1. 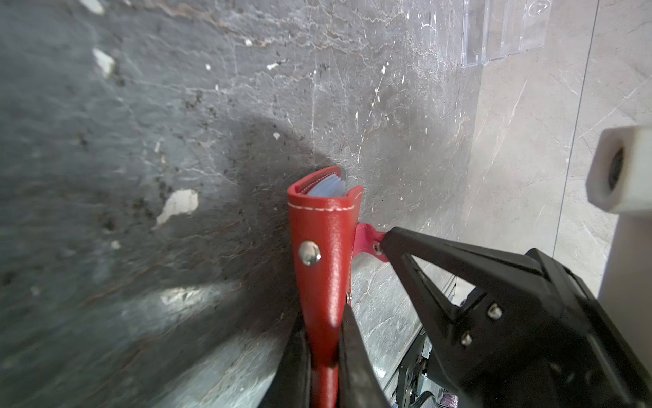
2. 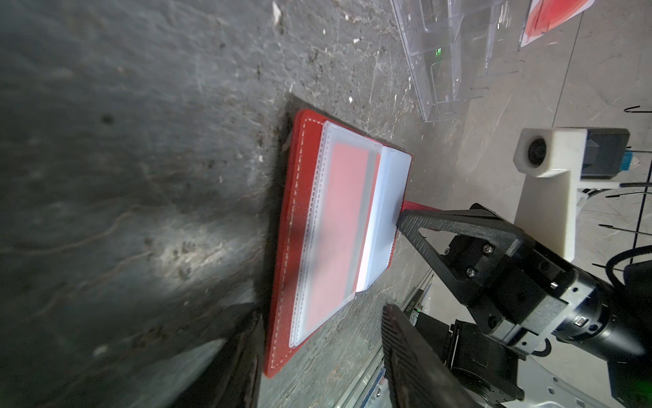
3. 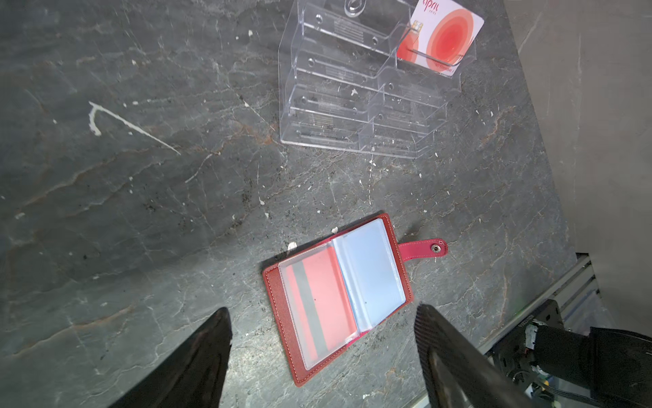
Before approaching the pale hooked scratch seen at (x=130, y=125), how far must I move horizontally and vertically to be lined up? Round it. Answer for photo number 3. Shift 16 cm left and 5 cm up.
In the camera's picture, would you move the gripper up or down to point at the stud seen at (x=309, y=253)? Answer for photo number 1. Up, toward the stud seen at (x=309, y=253).
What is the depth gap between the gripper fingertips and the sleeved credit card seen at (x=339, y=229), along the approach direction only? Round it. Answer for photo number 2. 3 cm or so.
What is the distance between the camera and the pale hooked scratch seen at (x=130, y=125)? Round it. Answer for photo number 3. It's 19 cm away.
